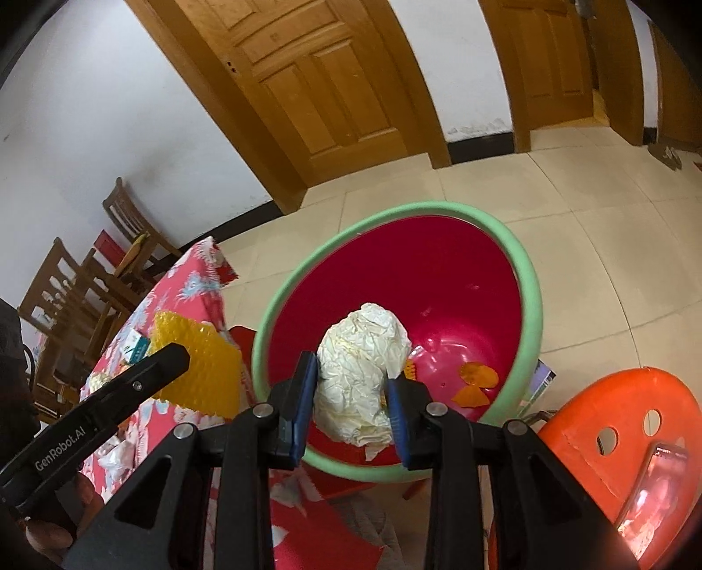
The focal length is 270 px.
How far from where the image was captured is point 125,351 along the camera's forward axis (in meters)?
0.313

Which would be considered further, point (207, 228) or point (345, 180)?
point (207, 228)

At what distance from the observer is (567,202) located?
75.0cm

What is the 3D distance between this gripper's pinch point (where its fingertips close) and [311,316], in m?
0.182

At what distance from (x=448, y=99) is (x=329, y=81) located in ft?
1.934

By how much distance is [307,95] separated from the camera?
1.118m

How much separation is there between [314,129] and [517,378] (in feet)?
4.957

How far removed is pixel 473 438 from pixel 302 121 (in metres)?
1.548

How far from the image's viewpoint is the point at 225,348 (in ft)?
0.566

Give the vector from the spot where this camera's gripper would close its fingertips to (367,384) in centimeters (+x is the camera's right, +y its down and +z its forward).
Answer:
(0.6, 0.0, -2.7)

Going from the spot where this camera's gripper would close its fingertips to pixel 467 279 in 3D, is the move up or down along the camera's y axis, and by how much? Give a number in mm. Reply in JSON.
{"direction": "up", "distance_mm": 49}

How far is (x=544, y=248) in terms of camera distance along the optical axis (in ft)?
2.341

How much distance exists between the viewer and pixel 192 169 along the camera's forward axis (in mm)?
1295

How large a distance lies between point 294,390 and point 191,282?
346mm

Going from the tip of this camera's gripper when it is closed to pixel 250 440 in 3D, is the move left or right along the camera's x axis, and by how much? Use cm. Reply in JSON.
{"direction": "left", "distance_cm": 2.9}

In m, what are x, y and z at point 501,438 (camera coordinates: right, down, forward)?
(0.047, 0.046, 0.064)

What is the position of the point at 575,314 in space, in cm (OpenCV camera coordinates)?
(64.0, 6.7, 55.9)

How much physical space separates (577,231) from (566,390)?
1.852ft

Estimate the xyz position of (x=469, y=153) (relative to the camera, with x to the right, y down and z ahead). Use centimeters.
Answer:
(57.7, -65.8, 107.8)

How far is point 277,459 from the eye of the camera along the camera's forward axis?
0.065m

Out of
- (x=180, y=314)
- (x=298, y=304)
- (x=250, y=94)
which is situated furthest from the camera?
(x=250, y=94)

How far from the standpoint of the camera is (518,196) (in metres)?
0.877

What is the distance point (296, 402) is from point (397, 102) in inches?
56.66

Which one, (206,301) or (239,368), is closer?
(239,368)

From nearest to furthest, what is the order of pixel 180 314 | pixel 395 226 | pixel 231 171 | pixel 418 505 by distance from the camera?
pixel 395 226 → pixel 180 314 → pixel 418 505 → pixel 231 171

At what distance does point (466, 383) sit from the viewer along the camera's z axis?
1.157ft
